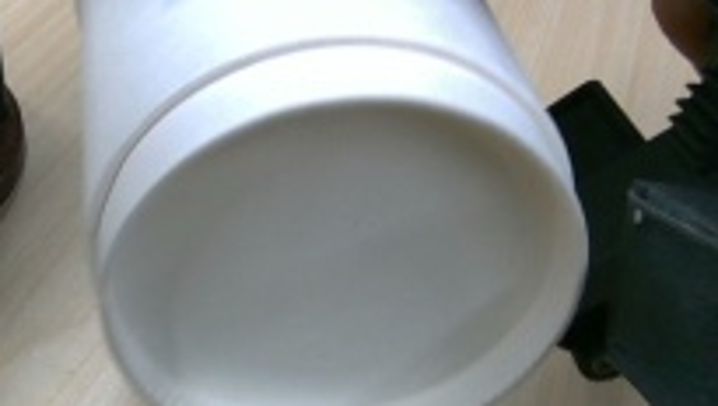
Comparing point (40, 264) and point (691, 278), the more distant object is point (40, 264).
Comparing point (530, 26) and point (29, 75), the more distant object is point (530, 26).
Comparing point (19, 8) and point (64, 176), the more distant object is point (19, 8).
The picture puts point (1, 372) at a depth of 21.4 centimeters.
The vector from point (530, 26) to point (64, 176) has a length of 23.2 centimeters.
